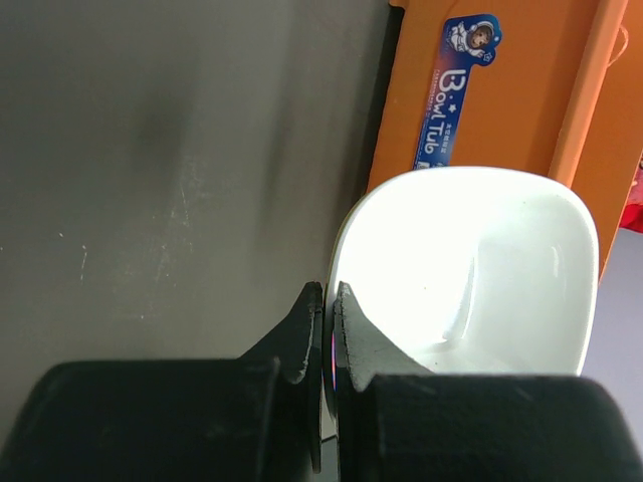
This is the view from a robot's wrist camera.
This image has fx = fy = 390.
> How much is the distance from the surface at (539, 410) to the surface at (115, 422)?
Straight line: 3.4 centimeters.
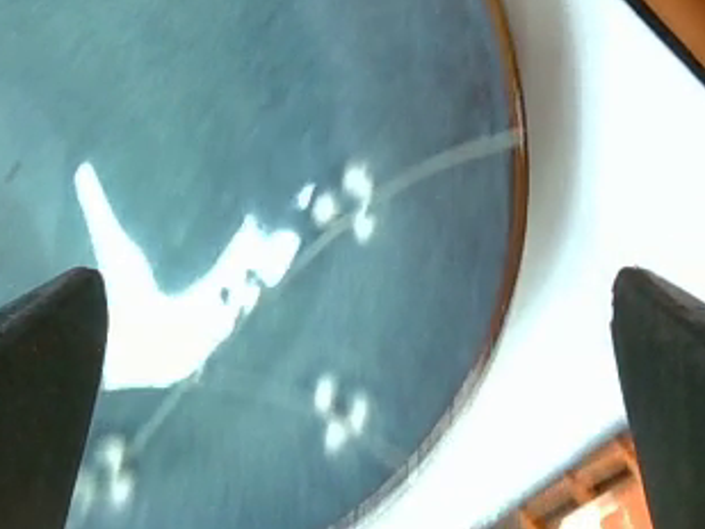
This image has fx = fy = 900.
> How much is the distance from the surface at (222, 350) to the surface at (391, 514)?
Straight line: 5.5 centimeters.
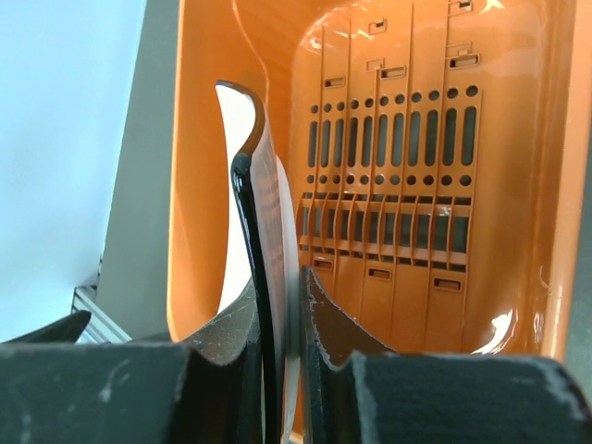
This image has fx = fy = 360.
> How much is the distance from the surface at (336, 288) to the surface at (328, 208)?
Straight line: 8.5 centimeters.
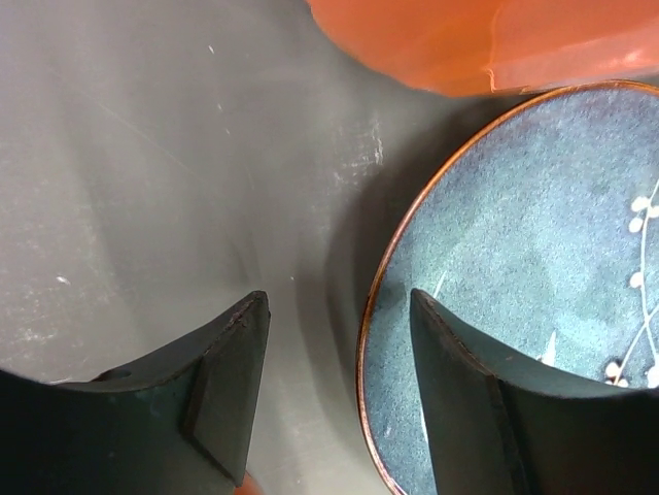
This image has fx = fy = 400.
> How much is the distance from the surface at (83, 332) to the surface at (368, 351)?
Straight line: 10.2 centimeters.
